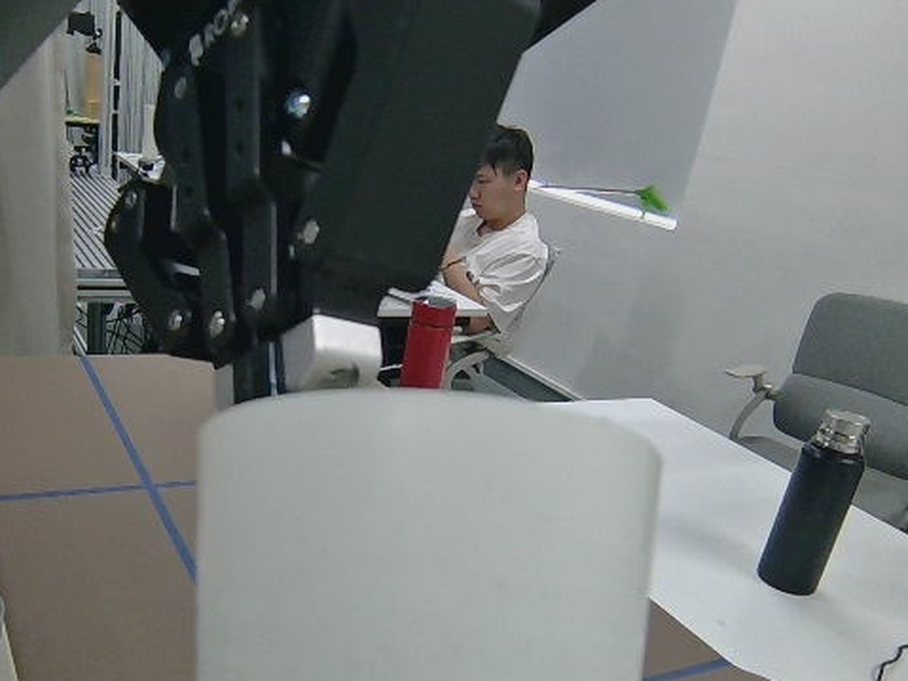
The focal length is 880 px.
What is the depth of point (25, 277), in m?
1.68
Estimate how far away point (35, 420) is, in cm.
101.2
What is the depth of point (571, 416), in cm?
13.6
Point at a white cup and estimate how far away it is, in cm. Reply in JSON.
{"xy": [421, 644], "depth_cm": 12.9}
